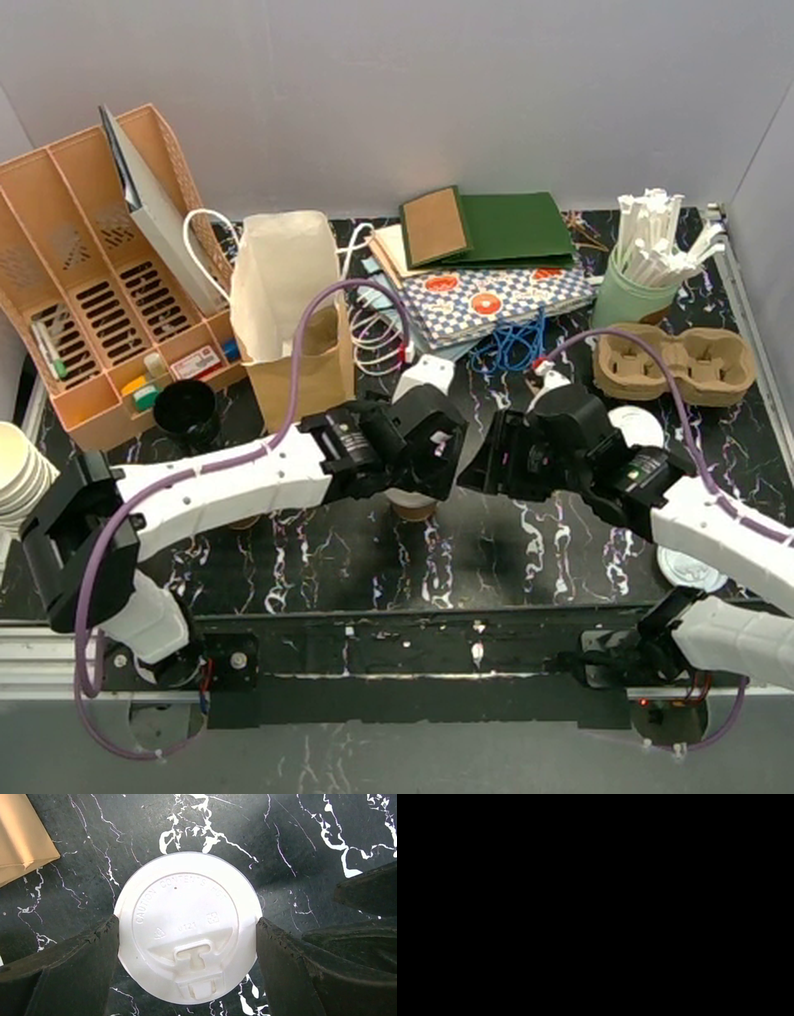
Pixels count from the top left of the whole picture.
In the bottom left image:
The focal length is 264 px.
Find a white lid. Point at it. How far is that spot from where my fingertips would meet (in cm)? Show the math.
Where the fingertips would meet: pixel (187, 922), depth ≈ 14.9 cm
White lid: pixel (181, 908), depth ≈ 14.5 cm
Ahead = object depth - fingertip depth = 14.5 - 14.9 = -0.4 cm
Right of the fingertips ≈ -0.3 cm
Down from the fingertips ≈ -0.9 cm
Total distance = √(ahead² + right² + down²) = √((-0.4)² + (-0.3)² + (-0.9)²) = 1.0 cm
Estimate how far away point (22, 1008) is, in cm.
6.1
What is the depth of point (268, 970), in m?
0.120
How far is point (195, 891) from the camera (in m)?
0.144
